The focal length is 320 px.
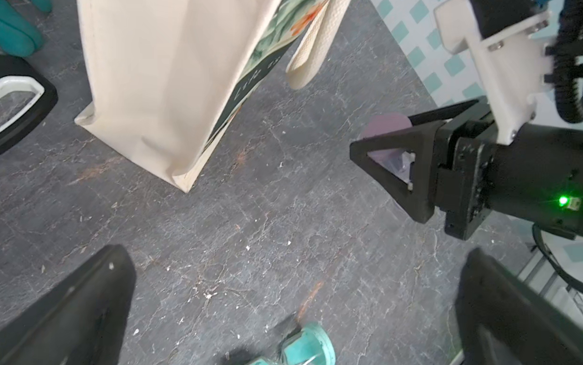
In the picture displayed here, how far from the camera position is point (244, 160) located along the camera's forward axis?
1.298 feet

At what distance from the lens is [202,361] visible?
0.295 meters

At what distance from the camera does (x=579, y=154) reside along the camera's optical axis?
20.5 cm

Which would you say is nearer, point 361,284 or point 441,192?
point 441,192

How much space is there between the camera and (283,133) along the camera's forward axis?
432mm

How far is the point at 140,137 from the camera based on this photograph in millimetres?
268

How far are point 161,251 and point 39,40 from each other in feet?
0.788

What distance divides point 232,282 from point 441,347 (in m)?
0.298

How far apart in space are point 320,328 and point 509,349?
283 mm

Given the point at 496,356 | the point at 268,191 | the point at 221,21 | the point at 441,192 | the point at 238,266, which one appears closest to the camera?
the point at 496,356

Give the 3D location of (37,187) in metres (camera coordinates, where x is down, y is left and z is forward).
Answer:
(0.004, 0.246, 0.275)

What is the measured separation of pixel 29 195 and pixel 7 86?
0.341ft

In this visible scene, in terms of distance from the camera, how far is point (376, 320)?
41.7 cm

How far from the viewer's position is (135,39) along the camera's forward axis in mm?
180

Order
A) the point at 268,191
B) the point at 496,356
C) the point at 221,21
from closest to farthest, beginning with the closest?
1. the point at 496,356
2. the point at 221,21
3. the point at 268,191

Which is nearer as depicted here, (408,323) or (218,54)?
(218,54)

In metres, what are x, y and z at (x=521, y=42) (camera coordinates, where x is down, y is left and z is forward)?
(-0.075, -0.130, 0.202)

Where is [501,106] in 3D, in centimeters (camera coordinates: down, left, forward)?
(-4.4, -12.8, 21.6)

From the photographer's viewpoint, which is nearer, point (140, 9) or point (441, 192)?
point (140, 9)

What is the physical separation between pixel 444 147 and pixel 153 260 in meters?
0.270

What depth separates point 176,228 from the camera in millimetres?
328

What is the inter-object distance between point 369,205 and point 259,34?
36.4 centimetres

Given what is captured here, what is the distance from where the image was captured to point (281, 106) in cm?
44.0
